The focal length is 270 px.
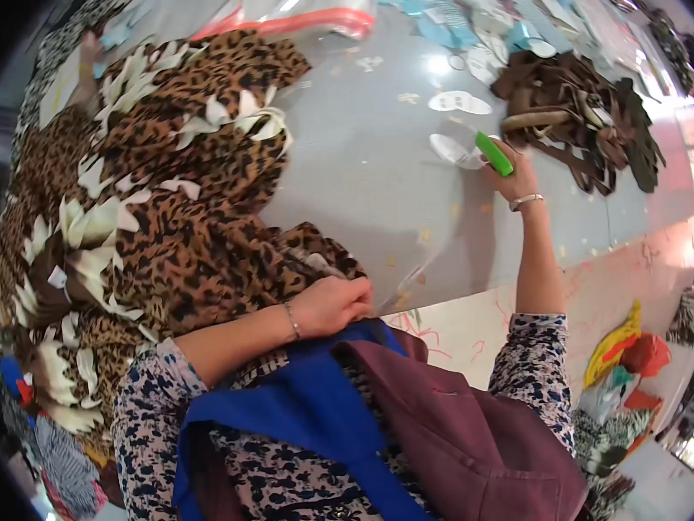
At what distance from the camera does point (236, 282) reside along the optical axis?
1.200 feet

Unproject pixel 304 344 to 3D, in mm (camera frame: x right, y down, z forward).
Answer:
(-59, 114, 353)

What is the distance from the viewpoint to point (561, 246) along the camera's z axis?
0.45 meters

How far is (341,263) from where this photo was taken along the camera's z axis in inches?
17.07

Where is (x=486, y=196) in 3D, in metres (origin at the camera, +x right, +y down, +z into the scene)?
(0.251, -0.117, 0.430)

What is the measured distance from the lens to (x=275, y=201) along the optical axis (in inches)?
17.29

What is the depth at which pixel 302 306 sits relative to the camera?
30.3cm

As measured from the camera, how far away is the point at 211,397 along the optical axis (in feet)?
0.70

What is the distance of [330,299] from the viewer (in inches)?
12.28

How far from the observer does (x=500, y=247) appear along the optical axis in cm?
44.7

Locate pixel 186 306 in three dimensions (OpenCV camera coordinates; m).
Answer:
(-0.207, 0.057, 0.296)

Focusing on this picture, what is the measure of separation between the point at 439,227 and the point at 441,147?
0.15 meters

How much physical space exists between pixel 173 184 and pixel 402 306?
45.1 centimetres

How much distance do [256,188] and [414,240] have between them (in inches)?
11.11

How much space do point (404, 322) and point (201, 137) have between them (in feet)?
3.77

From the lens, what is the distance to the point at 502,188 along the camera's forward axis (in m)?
0.35
